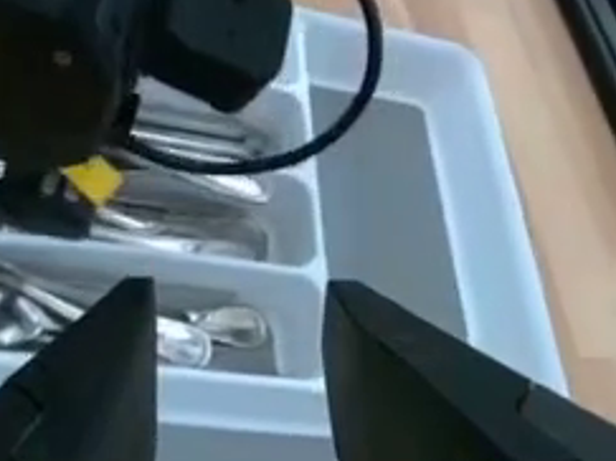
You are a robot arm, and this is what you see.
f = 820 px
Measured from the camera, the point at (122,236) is 420 millimeters away.
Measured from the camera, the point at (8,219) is 295 millimeters away.
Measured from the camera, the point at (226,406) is 402 millimeters away.
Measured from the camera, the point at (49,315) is 381 millimeters away.
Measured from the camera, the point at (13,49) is 187 millimeters away.
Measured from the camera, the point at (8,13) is 180 millimeters away.
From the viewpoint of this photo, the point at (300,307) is 442 millimeters away.
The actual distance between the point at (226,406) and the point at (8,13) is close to 261 millimeters.
